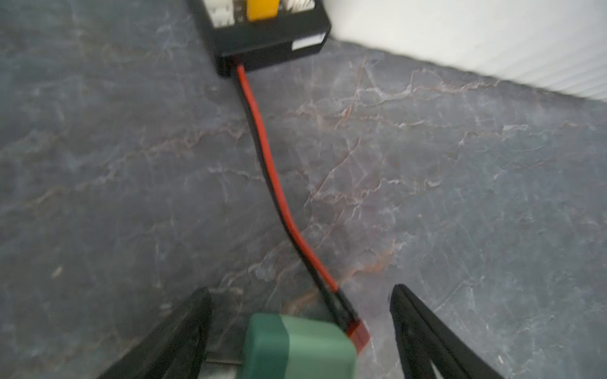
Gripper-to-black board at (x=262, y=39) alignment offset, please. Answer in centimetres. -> left 1.9, up 10.1
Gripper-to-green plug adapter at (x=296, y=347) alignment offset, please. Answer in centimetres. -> left 0.1, down 0.3
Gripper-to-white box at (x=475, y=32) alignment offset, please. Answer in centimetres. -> right 10.3, up 10.6
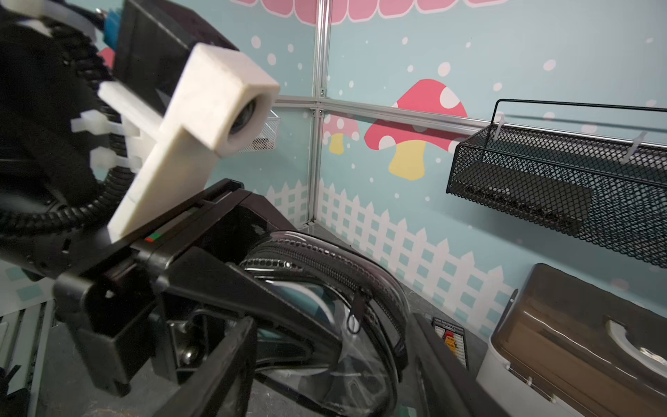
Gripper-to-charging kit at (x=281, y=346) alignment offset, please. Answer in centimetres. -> left 2.1, down 1.3
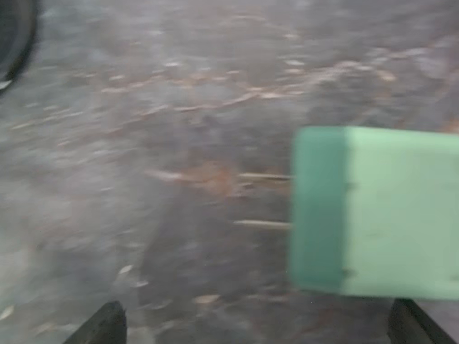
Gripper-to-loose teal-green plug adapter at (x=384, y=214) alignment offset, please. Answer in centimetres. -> right 3.4, up 3.8
